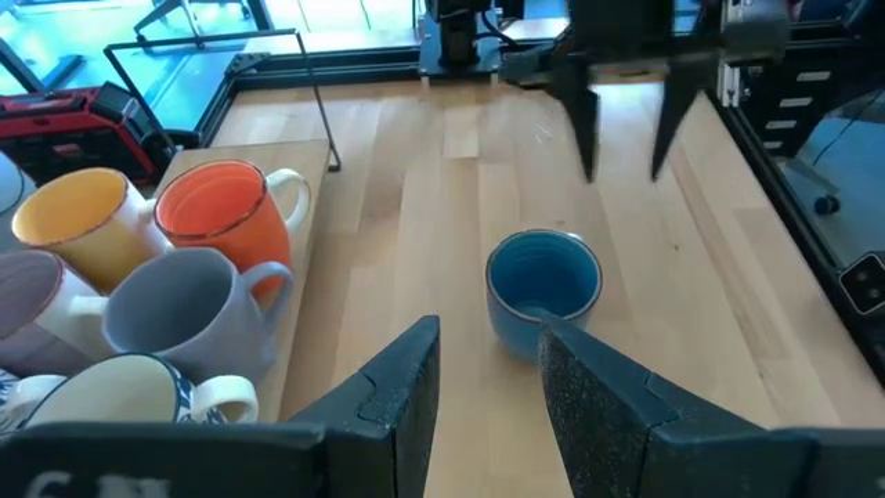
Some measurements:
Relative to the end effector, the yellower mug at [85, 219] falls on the left.
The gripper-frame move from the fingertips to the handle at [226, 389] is fourteen centimetres to the left, eleven centimetres down and twelve centimetres forward.
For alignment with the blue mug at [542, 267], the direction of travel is right.
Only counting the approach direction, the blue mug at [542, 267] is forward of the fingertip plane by twenty-seven centimetres.
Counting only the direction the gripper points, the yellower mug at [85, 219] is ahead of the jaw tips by twenty-six centimetres.
